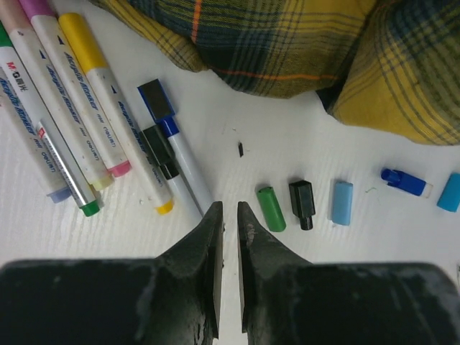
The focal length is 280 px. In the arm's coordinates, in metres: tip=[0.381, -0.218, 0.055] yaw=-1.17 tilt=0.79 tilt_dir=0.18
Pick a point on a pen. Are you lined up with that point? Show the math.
Pen: at (44, 21)
Where the gripper would land if it went straight down: (217, 194)
Gap right in the picture ≈ -0.092 m
Gap up in the picture ≈ 0.098 m
Picture right, in the arm's axes = (cos(yaw), sin(yaw)) = (cos(-1.17), sin(-1.17)) = (0.390, -0.921)
Picture up, in the arm's axes = (-sin(yaw), cos(yaw)) = (0.921, 0.390)
Move = gap right × picture right + gap up × picture up = -0.092 × (0.390, -0.921) + 0.098 × (0.921, 0.390) = (0.054, 0.123) m
Goal = tip + move = (0.381, -0.218) + (0.054, 0.123) = (0.435, -0.095) m
Length of the move = √(0.054² + 0.123²) = 0.134 m
Lined up (within 0.02 m)? 0.134 ≥ 0.02, so no
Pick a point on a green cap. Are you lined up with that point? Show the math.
Green cap: at (267, 199)
Where the gripper would land if it went straight down: (217, 194)
Gap right in the picture ≈ 0.033 m
Gap up in the picture ≈ -0.004 m
Picture right, in the arm's axes = (cos(yaw), sin(yaw)) = (cos(-1.17), sin(-1.17)) = (0.390, -0.921)
Picture up, in the arm's axes = (-sin(yaw), cos(yaw)) = (0.921, 0.390)
Move = gap right × picture right + gap up × picture up = 0.033 × (0.390, -0.921) + (-0.004) × (0.921, 0.390) = (0.009, -0.032) m
Goal = tip + move = (0.381, -0.218) + (0.009, -0.032) = (0.390, -0.250) m
Length of the move = √(0.009² + (-0.032)²) = 0.033 m
Lined up (within 0.02 m)? 0.033 ≥ 0.02, so no
